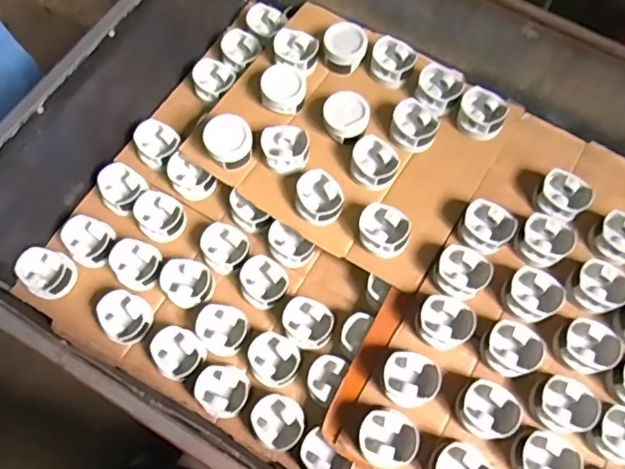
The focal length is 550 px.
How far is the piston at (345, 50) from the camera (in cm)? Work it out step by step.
Opposite edges: (345, 21), (345, 74)
Real size: about 9.3 cm
Size in pixels = 74 - 21 = 53 px
Depth = focal length * real size / size in pixels = 550 * 9.3 / 53 = 96.5 cm
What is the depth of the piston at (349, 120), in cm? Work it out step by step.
Opposite edges: (342, 90), (342, 143)
Real size: about 8.9 cm
Size in pixels = 143 - 90 = 53 px
Depth = focal length * real size / size in pixels = 550 * 8.9 / 53 = 92.4 cm
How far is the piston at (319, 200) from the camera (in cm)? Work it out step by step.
Opposite edges: (319, 168), (319, 226)
Real size: about 9.2 cm
Size in pixels = 226 - 168 = 58 px
Depth = focal length * real size / size in pixels = 550 * 9.2 / 58 = 87.2 cm
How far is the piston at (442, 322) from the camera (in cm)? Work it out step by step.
Opposite edges: (415, 322), (476, 322)
Real size: about 8.8 cm
Size in pixels = 476 - 415 = 61 px
Depth = focal length * real size / size in pixels = 550 * 8.8 / 61 = 79.3 cm
